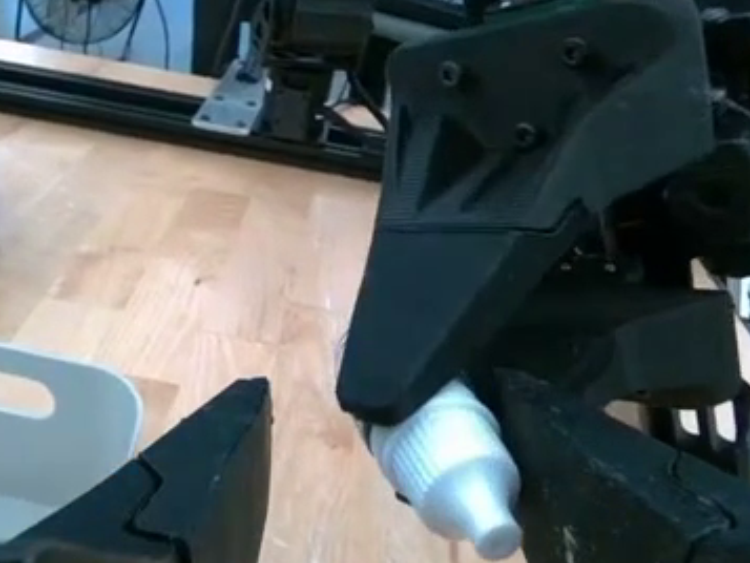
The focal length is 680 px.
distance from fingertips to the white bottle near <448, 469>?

About 2.0 cm

